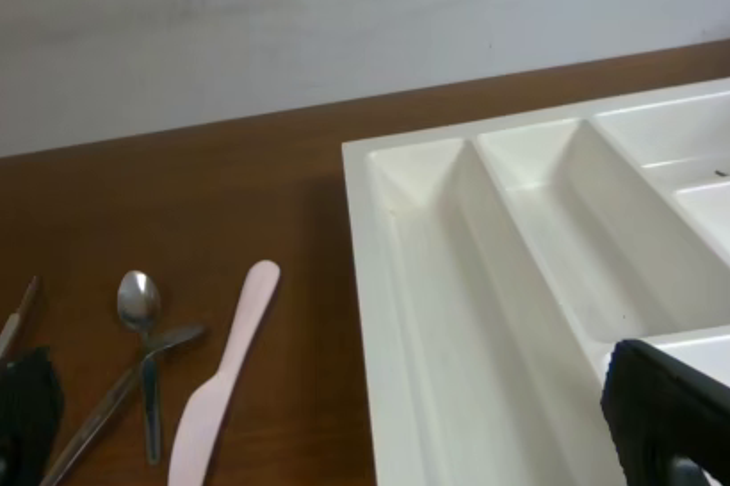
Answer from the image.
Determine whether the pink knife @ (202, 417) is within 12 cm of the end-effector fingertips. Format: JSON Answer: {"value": false}
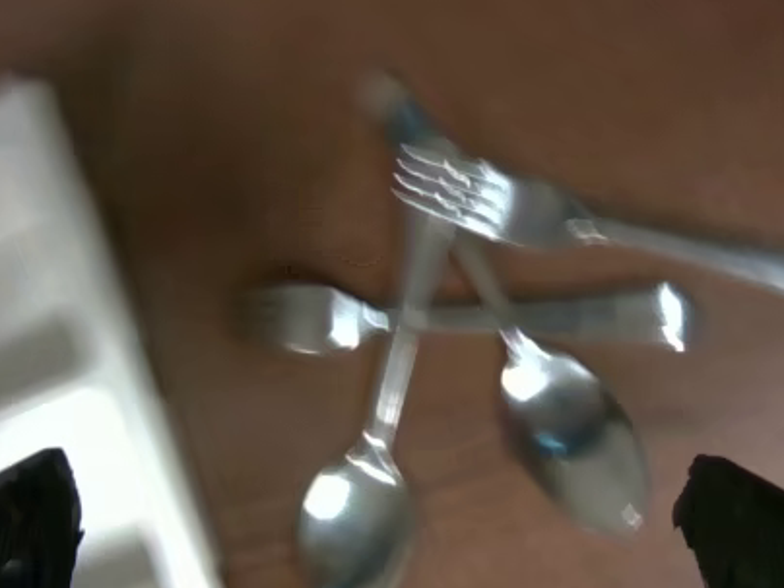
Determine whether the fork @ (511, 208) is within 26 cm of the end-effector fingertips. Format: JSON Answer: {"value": true}
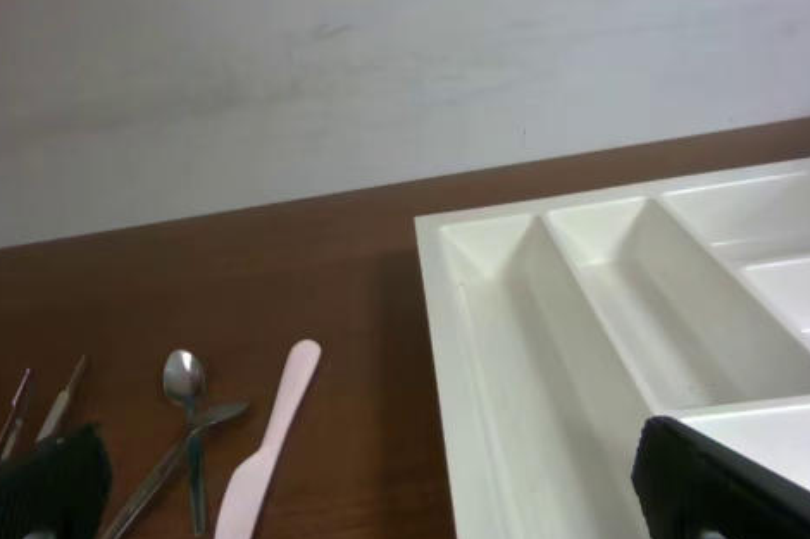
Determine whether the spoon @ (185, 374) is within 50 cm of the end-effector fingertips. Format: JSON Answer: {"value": true}
